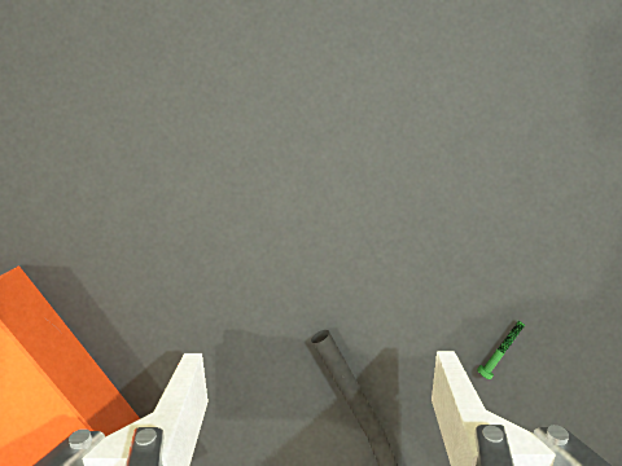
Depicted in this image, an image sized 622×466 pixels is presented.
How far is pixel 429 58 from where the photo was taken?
0.144 m

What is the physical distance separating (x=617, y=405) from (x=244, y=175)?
169mm

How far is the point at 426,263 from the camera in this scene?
16.3 centimetres

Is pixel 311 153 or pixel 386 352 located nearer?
pixel 311 153

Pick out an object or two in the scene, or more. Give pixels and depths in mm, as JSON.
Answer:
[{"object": "block", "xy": [3, 379], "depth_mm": 134}, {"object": "bolt", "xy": [500, 351], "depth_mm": 171}]

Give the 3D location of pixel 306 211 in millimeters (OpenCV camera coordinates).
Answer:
(-1, -7, 154)

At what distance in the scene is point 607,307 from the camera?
0.175 metres

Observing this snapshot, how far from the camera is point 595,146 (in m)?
0.157

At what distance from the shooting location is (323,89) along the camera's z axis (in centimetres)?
14.4

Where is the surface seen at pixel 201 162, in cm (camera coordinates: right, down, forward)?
(-3.2, -2.1, 14.6)

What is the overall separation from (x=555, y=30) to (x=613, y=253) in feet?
0.259

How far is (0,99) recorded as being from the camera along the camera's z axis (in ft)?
0.446

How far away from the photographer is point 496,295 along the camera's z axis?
0.169m

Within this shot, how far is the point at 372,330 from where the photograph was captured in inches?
6.61

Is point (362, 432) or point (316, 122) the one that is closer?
point (316, 122)

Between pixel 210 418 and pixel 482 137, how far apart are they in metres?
0.131

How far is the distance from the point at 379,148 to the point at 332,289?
0.048m
